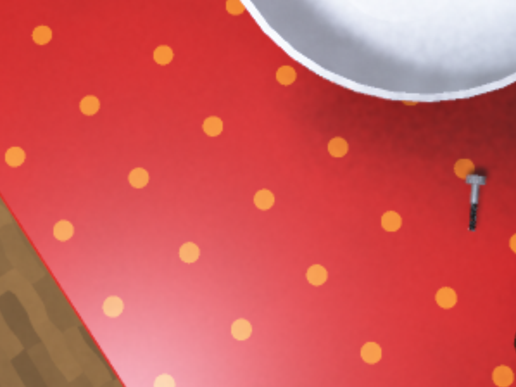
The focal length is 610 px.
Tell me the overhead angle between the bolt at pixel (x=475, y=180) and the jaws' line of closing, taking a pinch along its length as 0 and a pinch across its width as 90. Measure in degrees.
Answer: 85 deg.
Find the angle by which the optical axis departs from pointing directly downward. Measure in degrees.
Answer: 5 deg.
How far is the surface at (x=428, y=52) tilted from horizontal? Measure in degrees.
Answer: 38 deg.
